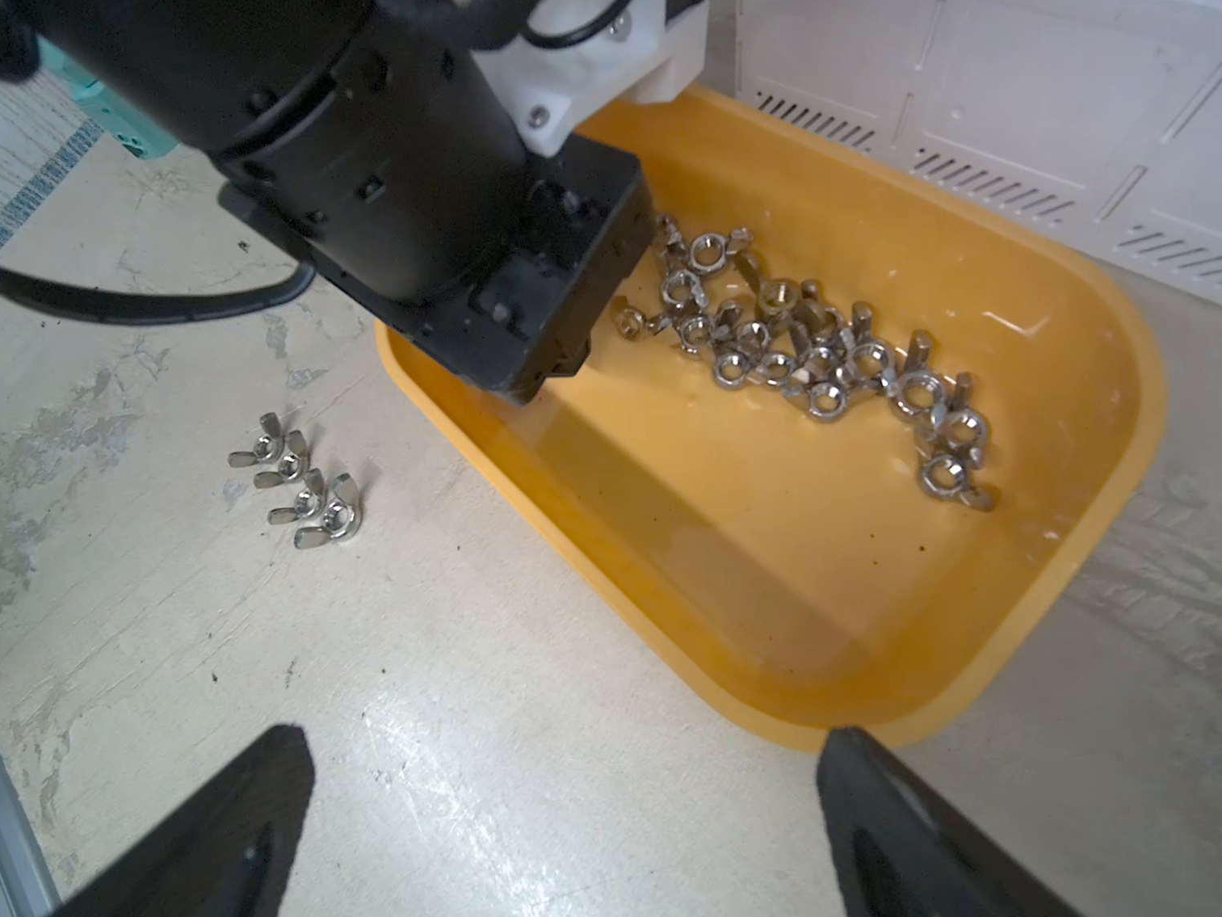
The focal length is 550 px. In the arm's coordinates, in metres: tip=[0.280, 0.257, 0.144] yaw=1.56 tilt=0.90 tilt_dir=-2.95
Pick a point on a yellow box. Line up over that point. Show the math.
Yellow box: pixel (833, 600)
Going straight down, the gripper lands at: (650, 734)
Error right in the picture ≈ 0.073 m
Error up in the picture ≈ 0.044 m
Picture right, in the arm's axes = (cos(yaw), sin(yaw)) = (cos(1.56), sin(1.56)) = (0.011, 1.000)
Picture up, in the arm's axes = (-sin(yaw), cos(yaw)) = (-1.000, 0.011)
Move = error right · picture right + error up · picture up = 0.073 · (0.011, 1.000) + 0.044 · (-1.000, 0.011) = (-0.043, 0.073) m
Goal = tip + move = (0.280, 0.257) + (-0.043, 0.073) = (0.237, 0.330) m
Distance to move = √((-0.043)² + 0.073²) = 0.085 m
Already lined up (within 0.02 m)? 0.085 ≥ 0.02, so no
